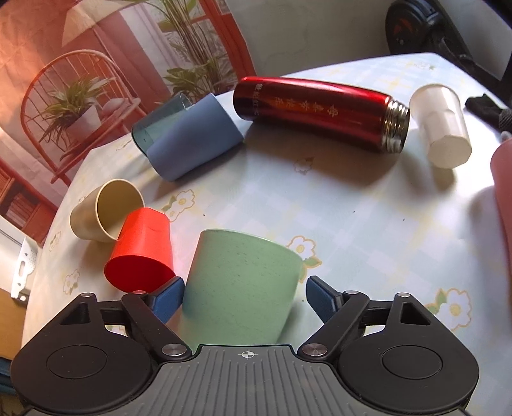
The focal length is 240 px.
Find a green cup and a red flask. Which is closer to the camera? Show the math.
Green cup: at (240, 284), depth: about 11.5 cm
Red flask: at (320, 108), depth: about 20.5 cm
Comparison: 11.5 < 20.5
Closer: green cup
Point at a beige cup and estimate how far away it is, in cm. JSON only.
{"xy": [105, 209], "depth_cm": 26.1}
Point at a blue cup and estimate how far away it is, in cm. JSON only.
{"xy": [195, 140], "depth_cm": 25.2}
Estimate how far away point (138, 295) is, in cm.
9.4
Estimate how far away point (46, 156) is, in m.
0.636
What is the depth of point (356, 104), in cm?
18.1
